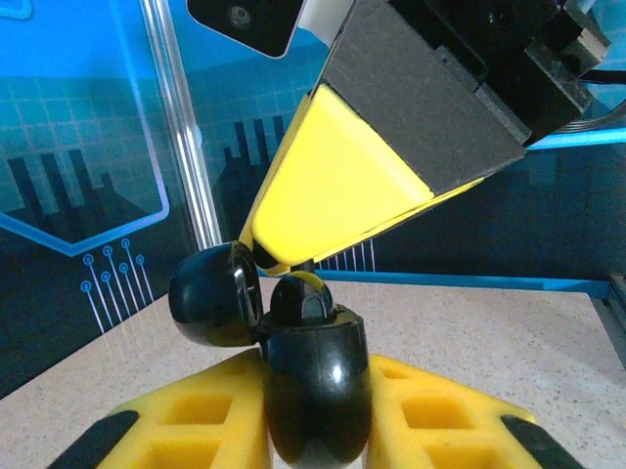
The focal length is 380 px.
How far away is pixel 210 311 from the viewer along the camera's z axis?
0.066 m

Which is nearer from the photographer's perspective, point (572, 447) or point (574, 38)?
point (574, 38)

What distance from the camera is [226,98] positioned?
2.389ft

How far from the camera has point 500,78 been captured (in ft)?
0.341

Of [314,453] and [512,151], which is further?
[512,151]

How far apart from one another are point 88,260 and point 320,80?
2.107ft

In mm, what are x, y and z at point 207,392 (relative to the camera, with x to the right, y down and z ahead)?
(-18, 28, 66)

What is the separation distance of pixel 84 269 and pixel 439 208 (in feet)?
1.917

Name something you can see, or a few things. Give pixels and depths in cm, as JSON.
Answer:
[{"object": "black case", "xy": [315, 410], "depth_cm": 6.0}]

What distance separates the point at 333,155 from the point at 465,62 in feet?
0.174

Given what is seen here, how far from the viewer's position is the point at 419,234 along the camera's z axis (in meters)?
0.663

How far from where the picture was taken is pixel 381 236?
2.269ft

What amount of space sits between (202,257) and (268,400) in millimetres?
28

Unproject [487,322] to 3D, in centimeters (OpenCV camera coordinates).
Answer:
(22.8, 11.6, 49.4)

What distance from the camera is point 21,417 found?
1.478ft

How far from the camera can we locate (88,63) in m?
0.611

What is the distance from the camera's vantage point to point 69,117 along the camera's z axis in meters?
0.584
